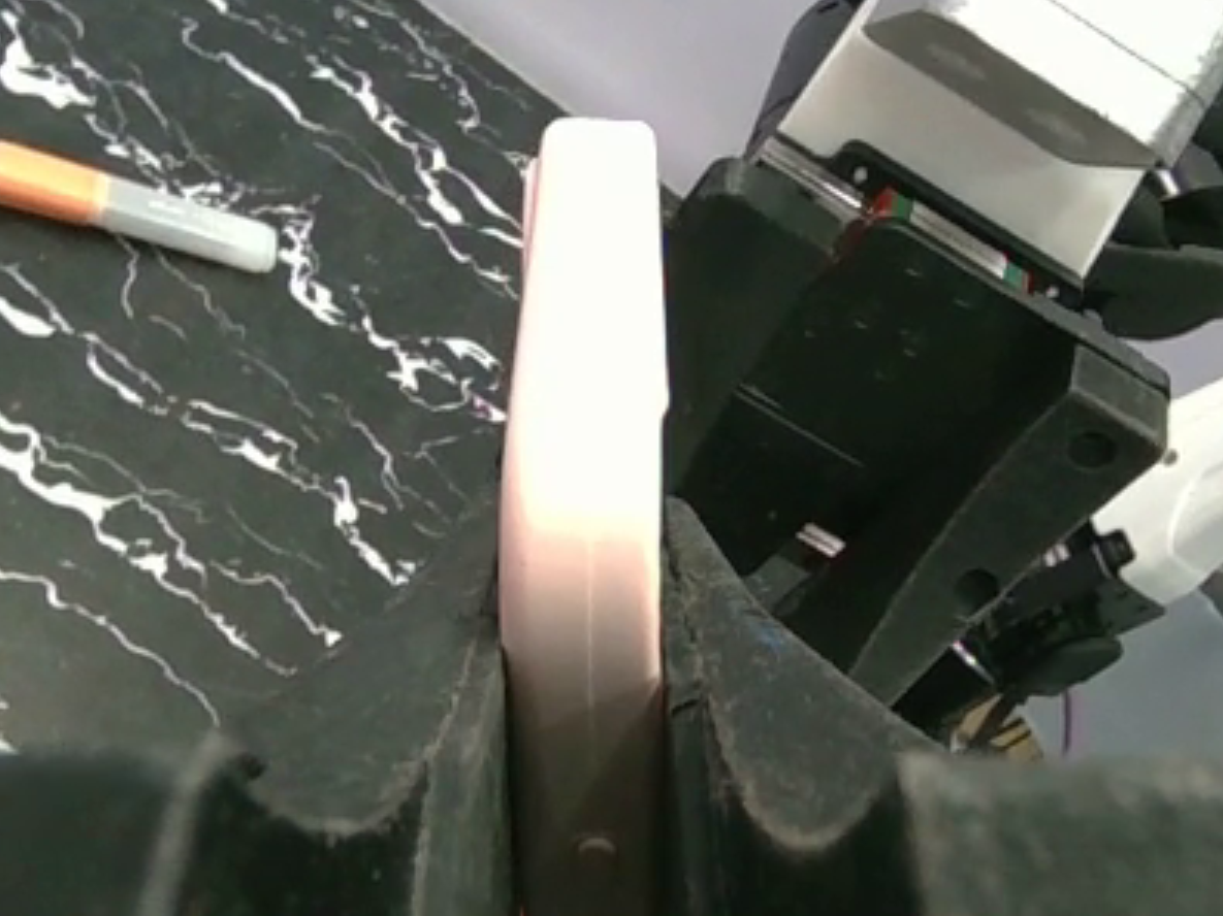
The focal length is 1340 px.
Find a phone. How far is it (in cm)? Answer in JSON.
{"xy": [589, 345], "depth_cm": 11.3}
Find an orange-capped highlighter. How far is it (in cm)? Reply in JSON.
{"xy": [44, 187], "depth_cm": 51.6}
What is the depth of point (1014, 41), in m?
0.178
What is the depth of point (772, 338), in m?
0.234
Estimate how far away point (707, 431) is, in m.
0.228
